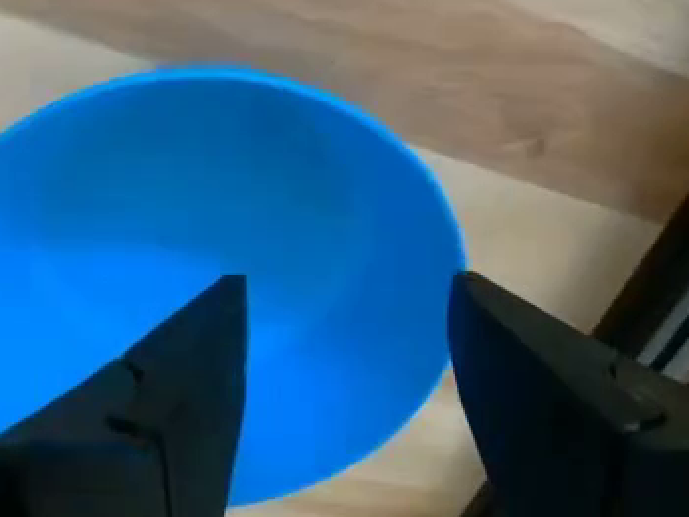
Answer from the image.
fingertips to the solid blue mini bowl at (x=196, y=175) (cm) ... 8
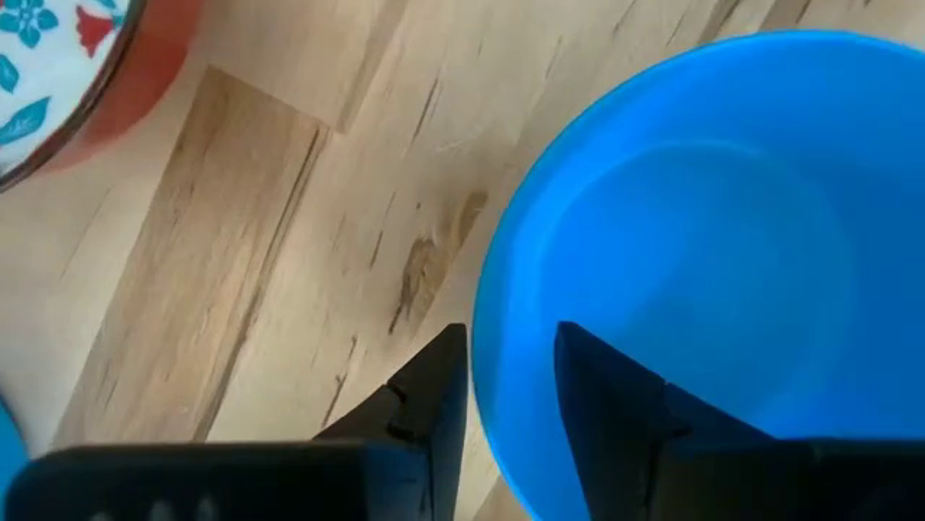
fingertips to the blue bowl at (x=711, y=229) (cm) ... 6
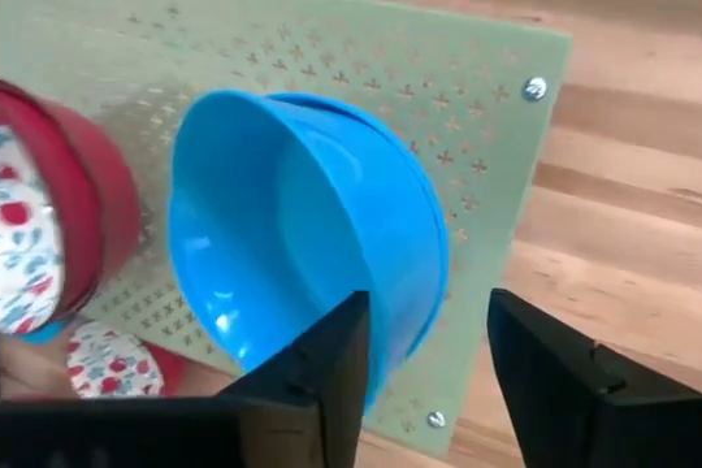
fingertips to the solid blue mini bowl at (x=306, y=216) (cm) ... 10
